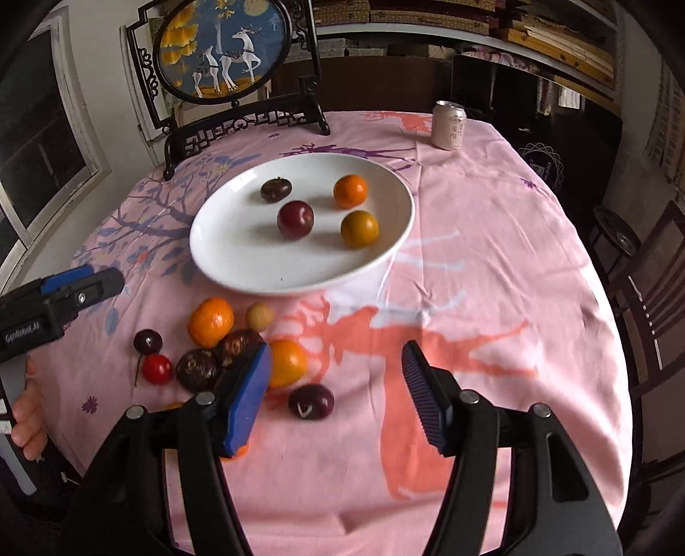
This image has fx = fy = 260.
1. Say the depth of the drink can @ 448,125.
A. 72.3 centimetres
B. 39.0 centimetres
B
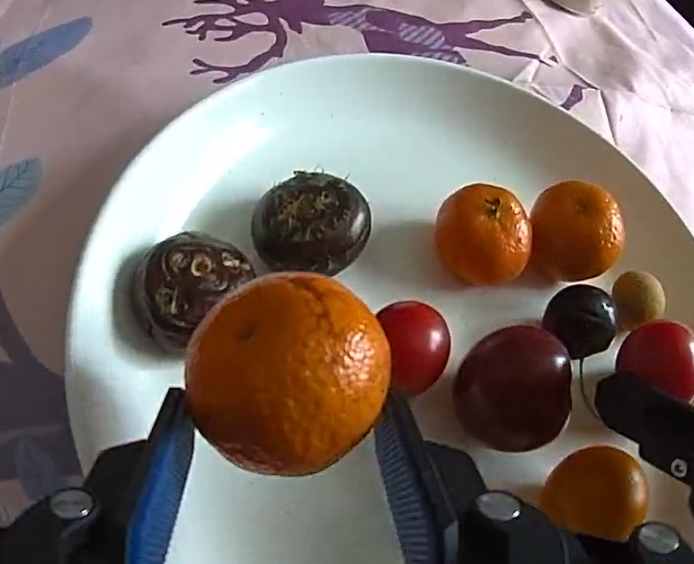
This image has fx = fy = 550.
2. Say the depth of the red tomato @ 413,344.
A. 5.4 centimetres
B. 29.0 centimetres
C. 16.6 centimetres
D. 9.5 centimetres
C
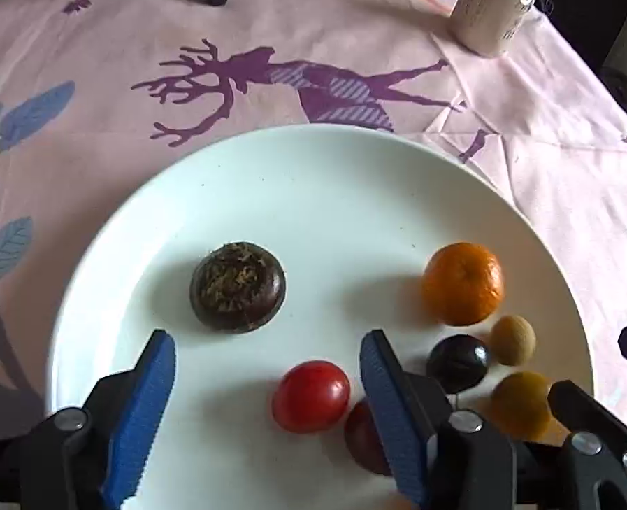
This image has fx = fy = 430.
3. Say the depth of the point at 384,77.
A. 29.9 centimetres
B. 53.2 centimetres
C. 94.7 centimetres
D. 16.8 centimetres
A
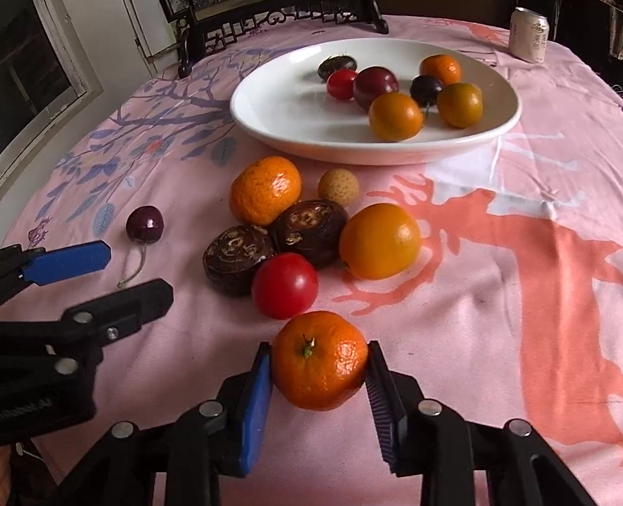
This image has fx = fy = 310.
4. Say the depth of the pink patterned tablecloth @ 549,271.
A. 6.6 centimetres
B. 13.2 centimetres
B
